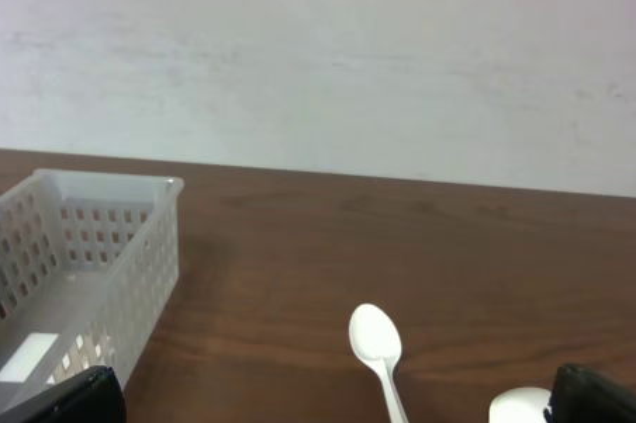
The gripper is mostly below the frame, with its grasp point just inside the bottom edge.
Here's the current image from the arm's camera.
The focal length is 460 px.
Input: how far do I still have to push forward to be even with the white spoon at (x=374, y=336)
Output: 21.8 cm
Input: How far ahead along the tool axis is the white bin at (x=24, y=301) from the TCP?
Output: 22.5 cm
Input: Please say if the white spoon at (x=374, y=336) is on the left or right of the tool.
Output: Right
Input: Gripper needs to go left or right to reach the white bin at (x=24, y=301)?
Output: Left
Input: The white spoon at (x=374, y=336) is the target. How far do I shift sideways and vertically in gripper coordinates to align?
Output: 3.5 cm right and 14.7 cm down
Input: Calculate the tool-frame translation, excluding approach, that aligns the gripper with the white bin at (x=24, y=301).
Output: 23.7 cm left and 12.1 cm down
